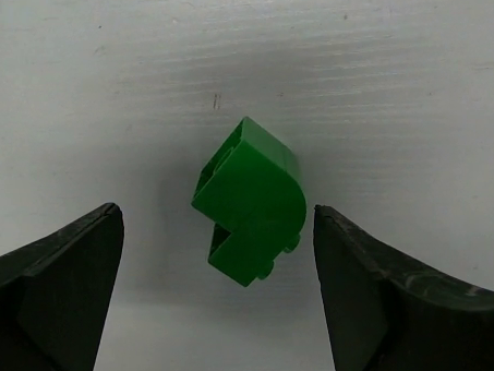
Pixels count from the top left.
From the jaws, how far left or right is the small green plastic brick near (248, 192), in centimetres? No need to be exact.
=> right: 1 cm
